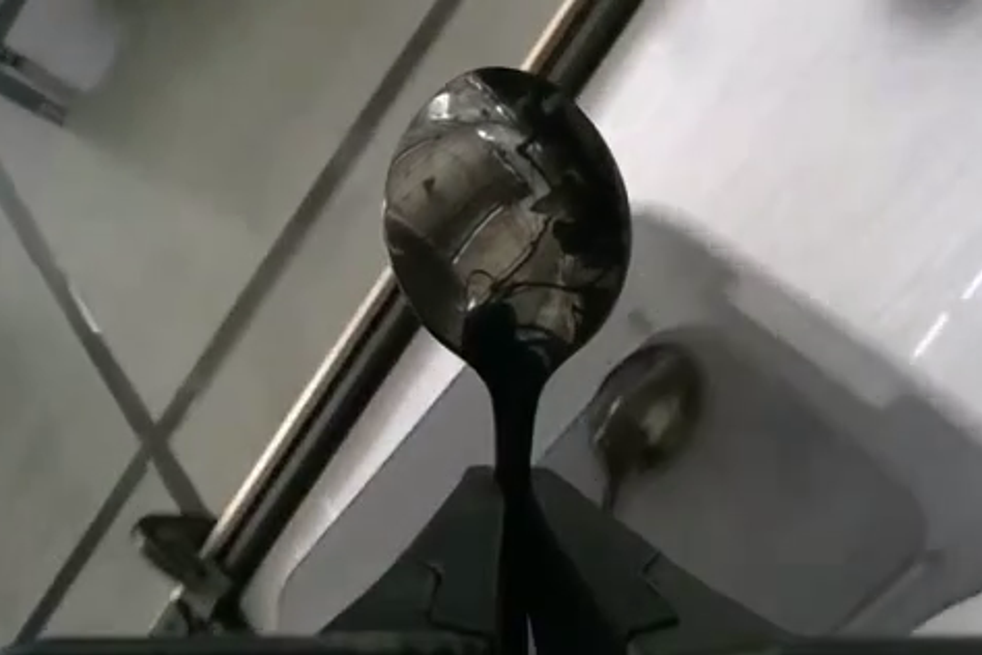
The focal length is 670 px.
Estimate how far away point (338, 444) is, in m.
0.35
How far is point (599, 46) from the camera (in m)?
0.31
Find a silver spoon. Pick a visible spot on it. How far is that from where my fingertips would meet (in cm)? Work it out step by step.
Where the fingertips would meet: pixel (513, 496), depth ~ 11.0 cm
Silver spoon: pixel (645, 411), depth ~ 26.0 cm
Ahead = object depth - fingertip depth = 26.0 - 11.0 = 15.0 cm
Right of the fingertips ~ 6.5 cm
Down from the fingertips ~ -0.6 cm
Total distance = sqrt(ahead**2 + right**2 + down**2) = sqrt(15.0**2 + 6.5**2 + (-0.6)**2) = 16.4 cm
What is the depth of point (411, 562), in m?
0.07
